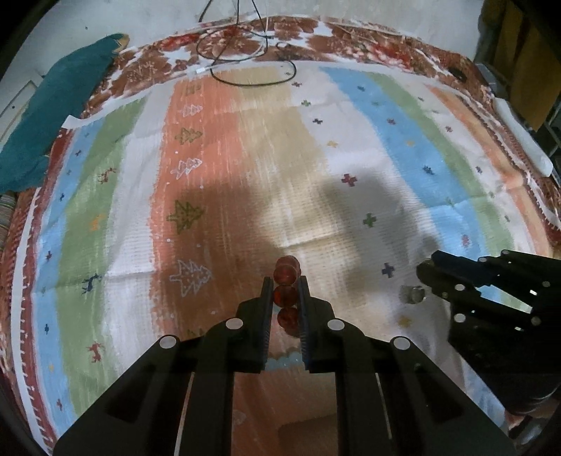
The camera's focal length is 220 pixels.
Query: Using depth, how far is the spot at pixel <373, 279> from the spot at pixel <293, 198>, in inches?
Result: approximately 4.6 inches
Query: Less than 6 inches from the camera: is that where the spot at pixel <373, 279> is?
Result: no
Query: What is the distance between the spot at pixel <371, 122> and the spot at pixel <239, 148>, measured point to point, in inches?
Result: approximately 8.3 inches
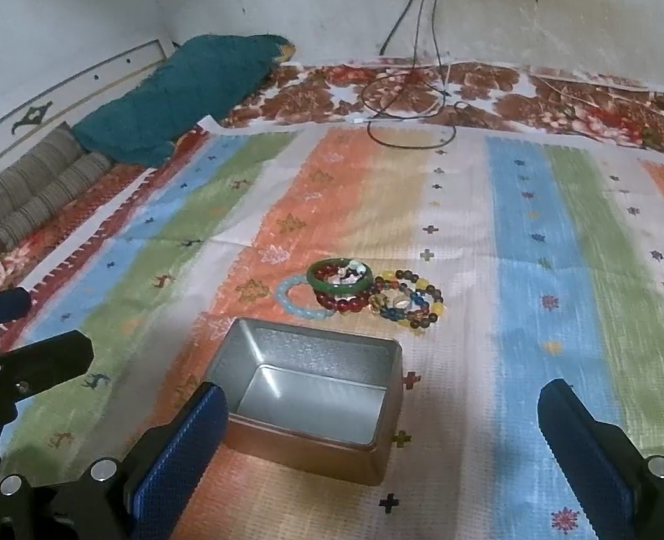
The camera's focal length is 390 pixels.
Query: Using depth, how far is the spot at pixel <525, 193> from the spot at pixel <287, 92>, in inches?
Result: approximately 27.5 inches
Query: Less than 4 inches from the camera: is that where the spot at pixel <507, 509> is?
Result: no
Query: What is the distance between the spot at pixel <405, 4> and the spot at pixel <223, 288>, measured point to point, in inches?
Result: approximately 36.0 inches
